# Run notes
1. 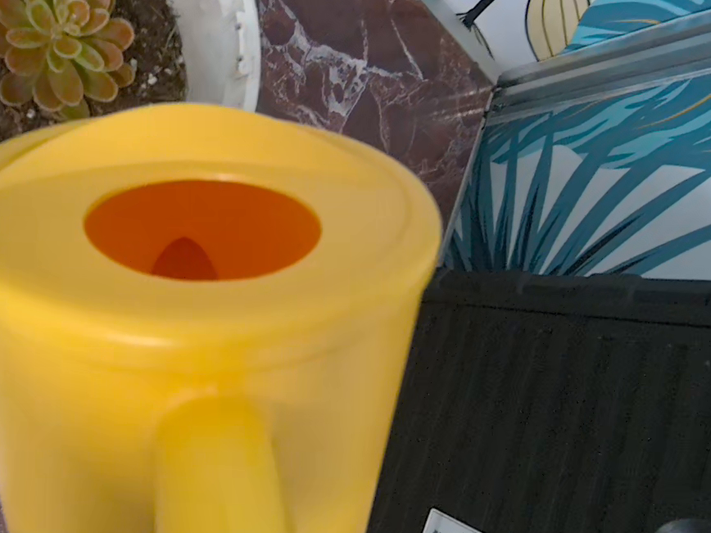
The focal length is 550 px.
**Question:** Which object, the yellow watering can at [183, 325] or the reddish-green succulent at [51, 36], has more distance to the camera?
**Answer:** reddish-green succulent

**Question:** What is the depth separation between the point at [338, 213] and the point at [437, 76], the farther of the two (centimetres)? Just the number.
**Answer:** 44.8

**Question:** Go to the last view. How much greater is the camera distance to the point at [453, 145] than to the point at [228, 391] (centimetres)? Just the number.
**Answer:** 49.7

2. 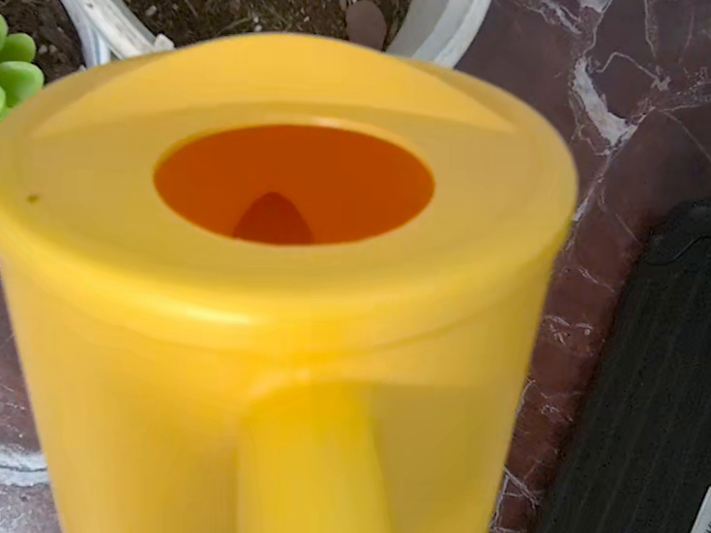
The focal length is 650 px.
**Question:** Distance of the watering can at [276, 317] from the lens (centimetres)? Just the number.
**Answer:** 7.0

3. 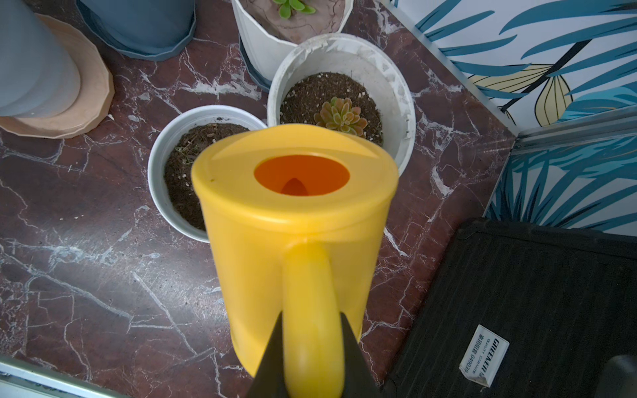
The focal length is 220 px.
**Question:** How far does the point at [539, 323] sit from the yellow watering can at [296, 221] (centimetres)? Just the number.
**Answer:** 37.4

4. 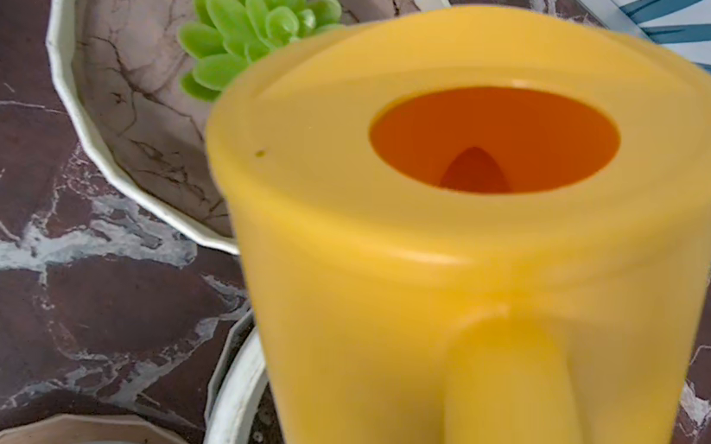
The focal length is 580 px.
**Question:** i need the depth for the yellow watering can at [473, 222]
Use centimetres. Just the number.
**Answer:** 7.3

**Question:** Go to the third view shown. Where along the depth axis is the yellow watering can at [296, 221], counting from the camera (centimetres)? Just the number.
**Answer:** 7.0

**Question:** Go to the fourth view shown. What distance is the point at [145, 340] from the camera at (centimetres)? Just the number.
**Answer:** 33.7

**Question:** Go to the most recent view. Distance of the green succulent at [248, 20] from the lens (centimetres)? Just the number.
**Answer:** 22.1

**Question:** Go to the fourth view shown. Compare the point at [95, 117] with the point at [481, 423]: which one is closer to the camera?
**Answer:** point at [481, 423]

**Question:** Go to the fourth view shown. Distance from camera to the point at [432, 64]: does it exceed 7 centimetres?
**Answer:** yes

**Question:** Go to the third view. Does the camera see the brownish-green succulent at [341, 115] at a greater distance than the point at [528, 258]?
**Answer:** no

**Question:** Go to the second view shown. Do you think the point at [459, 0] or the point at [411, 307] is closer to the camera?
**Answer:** point at [411, 307]

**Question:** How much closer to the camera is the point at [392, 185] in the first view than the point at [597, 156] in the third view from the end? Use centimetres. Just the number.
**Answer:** 33.8

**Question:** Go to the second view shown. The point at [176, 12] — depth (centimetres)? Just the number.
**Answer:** 23.9

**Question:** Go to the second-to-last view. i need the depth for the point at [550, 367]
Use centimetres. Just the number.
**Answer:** 24.7

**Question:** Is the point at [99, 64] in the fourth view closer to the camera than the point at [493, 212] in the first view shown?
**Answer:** yes

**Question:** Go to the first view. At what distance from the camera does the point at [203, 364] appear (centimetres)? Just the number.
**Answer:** 6.9

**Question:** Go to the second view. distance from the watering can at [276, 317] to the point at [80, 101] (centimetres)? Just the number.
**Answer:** 6.0

